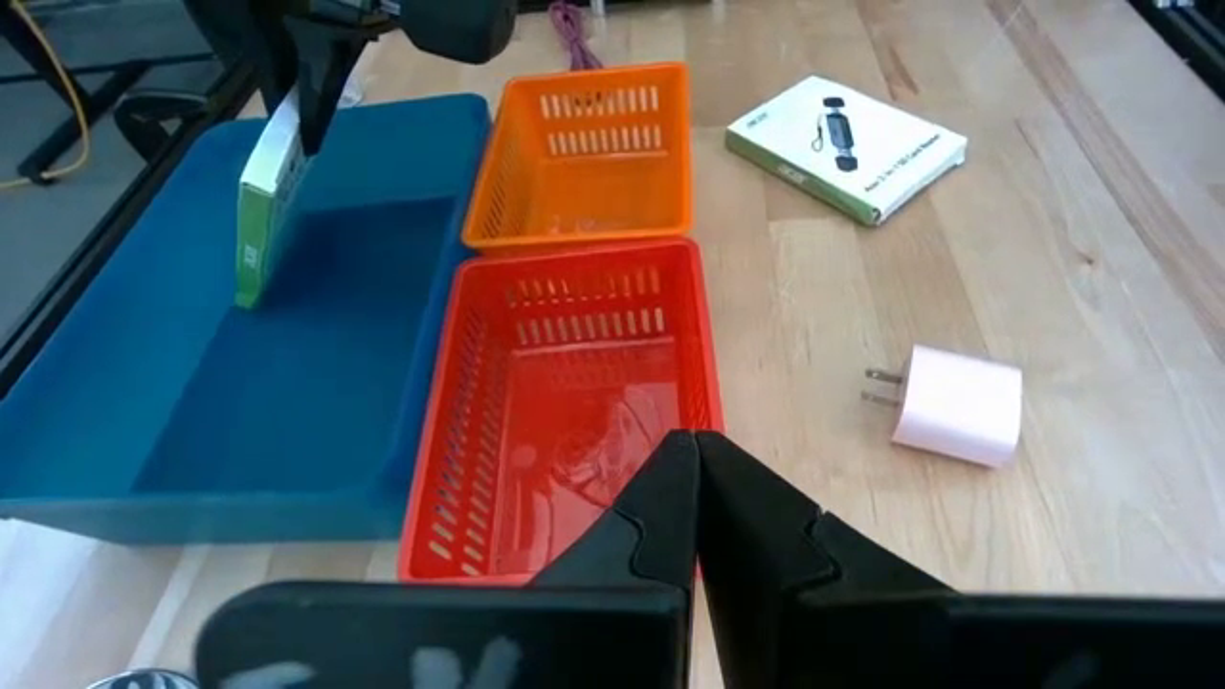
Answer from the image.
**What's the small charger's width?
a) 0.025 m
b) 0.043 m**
b

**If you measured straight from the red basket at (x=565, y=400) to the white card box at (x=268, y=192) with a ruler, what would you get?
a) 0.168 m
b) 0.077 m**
a

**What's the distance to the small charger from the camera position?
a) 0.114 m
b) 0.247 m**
b

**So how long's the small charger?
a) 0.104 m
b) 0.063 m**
b

